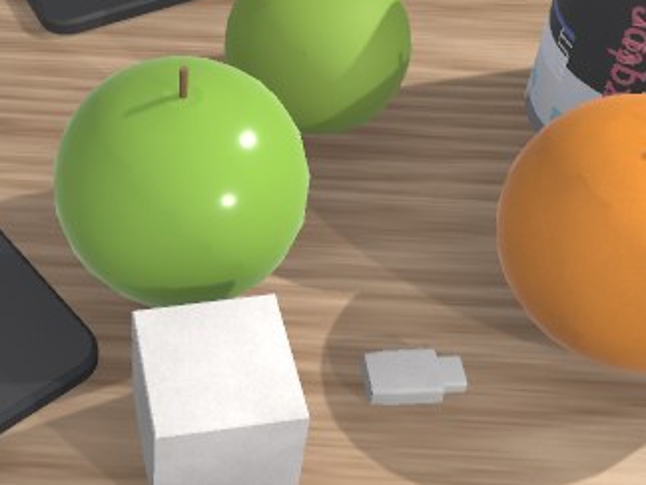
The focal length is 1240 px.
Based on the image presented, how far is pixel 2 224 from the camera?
1.336ft

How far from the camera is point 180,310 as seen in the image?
0.342m

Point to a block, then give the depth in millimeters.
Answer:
(218, 404), 325 millimeters

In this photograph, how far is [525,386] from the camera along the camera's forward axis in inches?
15.33

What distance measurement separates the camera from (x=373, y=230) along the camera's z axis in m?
0.423

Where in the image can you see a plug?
(411, 376)

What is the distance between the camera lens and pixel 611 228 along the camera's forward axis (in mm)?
346

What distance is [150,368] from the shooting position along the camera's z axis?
32.9 cm

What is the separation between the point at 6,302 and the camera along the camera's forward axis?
0.377m
